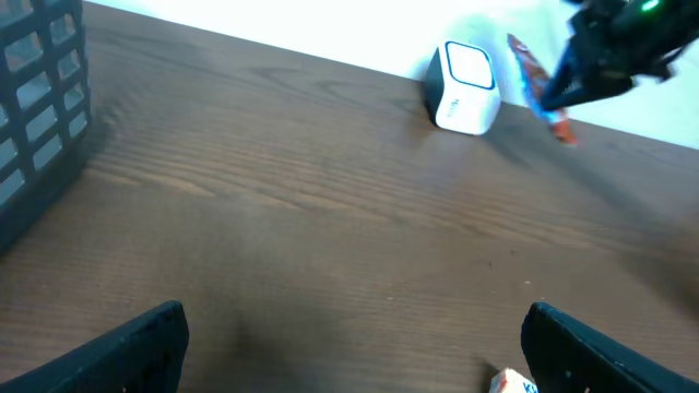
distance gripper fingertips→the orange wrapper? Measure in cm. 43.0
